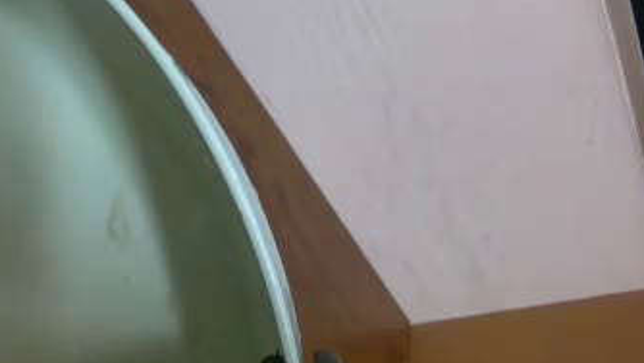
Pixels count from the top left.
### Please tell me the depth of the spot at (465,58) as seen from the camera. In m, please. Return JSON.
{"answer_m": 0.640}

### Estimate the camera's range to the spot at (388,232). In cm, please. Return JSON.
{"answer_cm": 83.7}

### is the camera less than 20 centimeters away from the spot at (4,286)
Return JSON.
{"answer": true}

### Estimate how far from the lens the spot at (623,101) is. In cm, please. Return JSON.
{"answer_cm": 65.5}

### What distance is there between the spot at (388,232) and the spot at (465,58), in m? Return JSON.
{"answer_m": 0.280}

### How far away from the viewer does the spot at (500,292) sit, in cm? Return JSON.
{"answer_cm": 88.8}

